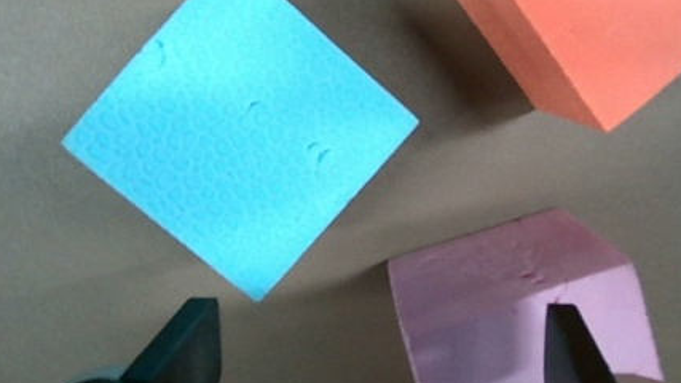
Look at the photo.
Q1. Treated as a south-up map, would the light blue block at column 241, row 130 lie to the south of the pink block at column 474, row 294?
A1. yes

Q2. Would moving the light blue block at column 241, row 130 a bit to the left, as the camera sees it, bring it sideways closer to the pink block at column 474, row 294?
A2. no

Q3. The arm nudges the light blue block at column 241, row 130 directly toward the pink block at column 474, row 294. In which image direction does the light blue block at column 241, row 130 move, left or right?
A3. right

